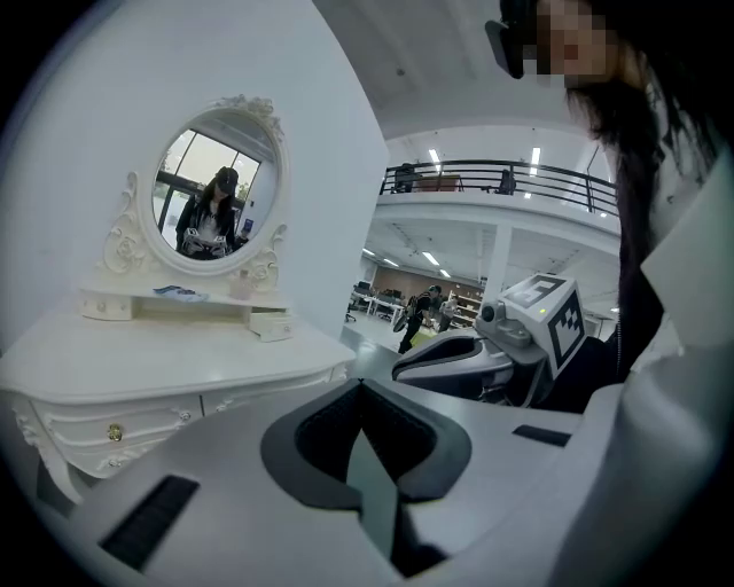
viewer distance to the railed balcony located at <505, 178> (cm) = 219
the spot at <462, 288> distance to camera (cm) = 490
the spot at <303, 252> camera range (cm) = 78
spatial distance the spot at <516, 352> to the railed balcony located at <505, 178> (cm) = 373
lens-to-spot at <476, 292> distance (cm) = 466
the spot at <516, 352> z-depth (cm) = 12
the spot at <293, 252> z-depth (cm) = 74
